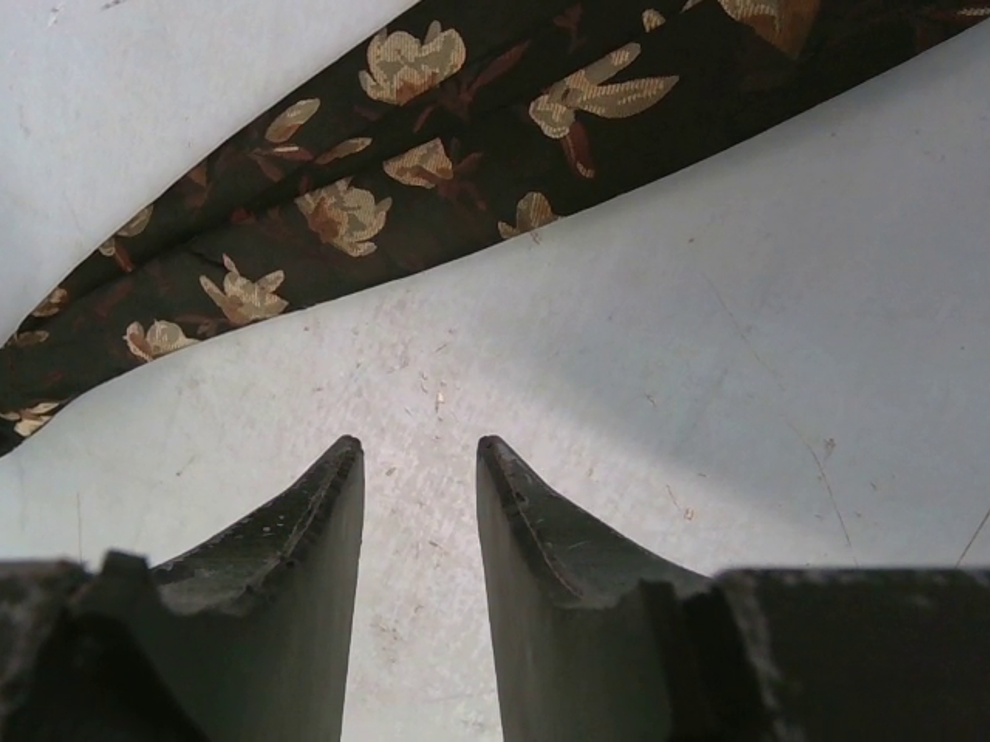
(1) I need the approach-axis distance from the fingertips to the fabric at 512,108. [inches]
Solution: 3.0
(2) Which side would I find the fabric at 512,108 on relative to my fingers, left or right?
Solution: right
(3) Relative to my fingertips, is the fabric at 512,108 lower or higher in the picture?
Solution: higher
